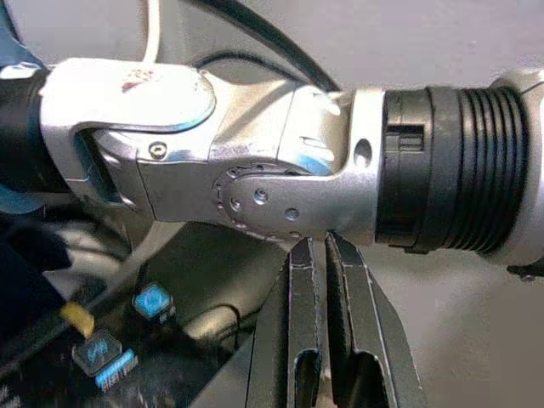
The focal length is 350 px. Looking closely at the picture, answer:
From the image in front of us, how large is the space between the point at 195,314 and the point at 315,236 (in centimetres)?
12.3

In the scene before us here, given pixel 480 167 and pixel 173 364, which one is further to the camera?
pixel 173 364

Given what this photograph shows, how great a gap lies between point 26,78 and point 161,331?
140mm

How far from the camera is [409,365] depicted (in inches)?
2.56

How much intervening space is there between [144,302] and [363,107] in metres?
0.169

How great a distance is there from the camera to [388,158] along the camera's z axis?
0.340ft

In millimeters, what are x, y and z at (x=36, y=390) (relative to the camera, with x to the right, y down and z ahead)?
(-113, 89, 163)

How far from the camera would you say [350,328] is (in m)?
0.070

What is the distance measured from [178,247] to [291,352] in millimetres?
190

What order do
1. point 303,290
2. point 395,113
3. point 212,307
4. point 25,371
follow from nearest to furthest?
point 303,290 < point 395,113 < point 25,371 < point 212,307

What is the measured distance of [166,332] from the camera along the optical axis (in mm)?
196

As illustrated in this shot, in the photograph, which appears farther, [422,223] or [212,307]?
[212,307]

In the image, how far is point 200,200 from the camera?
0.127m

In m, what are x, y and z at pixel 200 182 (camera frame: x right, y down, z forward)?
(-0.026, -0.007, 0.120)

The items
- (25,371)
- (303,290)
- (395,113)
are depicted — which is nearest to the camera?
(303,290)

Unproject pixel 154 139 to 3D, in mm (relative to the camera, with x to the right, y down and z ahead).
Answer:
(-41, -21, 116)

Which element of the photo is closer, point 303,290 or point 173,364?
point 303,290

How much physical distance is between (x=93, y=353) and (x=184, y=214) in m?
0.104

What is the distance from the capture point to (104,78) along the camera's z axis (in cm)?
12.2

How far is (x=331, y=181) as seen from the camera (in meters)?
0.104

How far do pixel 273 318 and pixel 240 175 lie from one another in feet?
0.174

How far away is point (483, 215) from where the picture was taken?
101mm

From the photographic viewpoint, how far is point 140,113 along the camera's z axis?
0.380 feet
